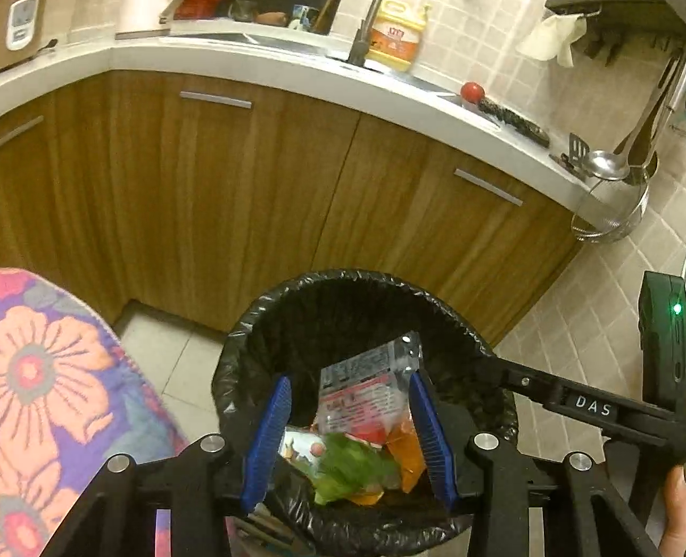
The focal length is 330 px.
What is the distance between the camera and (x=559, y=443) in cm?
45.0

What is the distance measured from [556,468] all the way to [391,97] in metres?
0.497

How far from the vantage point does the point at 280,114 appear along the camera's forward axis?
0.486 m

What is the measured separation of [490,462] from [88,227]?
2.697 ft

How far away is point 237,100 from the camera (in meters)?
0.469

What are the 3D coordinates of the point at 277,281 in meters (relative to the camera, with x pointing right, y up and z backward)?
(-0.151, -0.006, -0.739)

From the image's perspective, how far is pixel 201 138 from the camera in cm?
52.8

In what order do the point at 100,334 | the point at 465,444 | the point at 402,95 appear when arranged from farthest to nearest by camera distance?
1. the point at 402,95
2. the point at 100,334
3. the point at 465,444

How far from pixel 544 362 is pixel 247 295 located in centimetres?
70.7

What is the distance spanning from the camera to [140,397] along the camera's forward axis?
0.154m

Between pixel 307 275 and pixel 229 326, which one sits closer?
pixel 307 275

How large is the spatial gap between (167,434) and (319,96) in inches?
18.94

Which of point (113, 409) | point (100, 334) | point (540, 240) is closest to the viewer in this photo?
point (113, 409)

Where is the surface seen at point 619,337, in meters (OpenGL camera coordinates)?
(0.473, -0.091, -0.406)

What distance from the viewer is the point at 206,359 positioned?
920 mm

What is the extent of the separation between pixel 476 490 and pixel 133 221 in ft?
2.755

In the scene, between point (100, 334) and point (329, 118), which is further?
point (329, 118)

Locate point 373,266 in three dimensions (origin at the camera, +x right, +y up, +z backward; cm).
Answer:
(6.2, 2.4, -67.3)

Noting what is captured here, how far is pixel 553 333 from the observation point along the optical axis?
587mm

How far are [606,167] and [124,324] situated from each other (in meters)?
1.284

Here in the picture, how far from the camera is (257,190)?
0.591 metres

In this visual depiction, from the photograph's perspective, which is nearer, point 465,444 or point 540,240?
point 465,444

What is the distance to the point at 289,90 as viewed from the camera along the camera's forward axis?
450 mm
